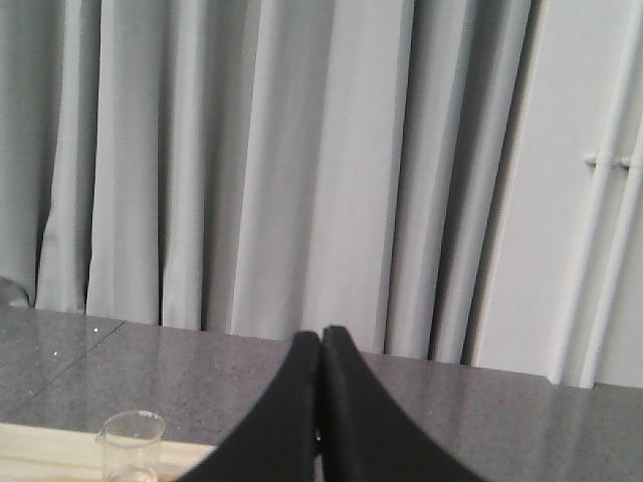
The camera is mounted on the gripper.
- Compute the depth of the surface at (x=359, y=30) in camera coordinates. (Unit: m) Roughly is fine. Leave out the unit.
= 0.71
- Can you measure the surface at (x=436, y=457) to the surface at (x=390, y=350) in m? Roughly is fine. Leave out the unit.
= 0.75
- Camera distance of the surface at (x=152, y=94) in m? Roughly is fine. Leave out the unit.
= 0.74
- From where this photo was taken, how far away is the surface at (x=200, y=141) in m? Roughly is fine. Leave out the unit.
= 0.73
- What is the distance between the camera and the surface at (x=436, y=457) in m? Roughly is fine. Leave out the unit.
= 0.07
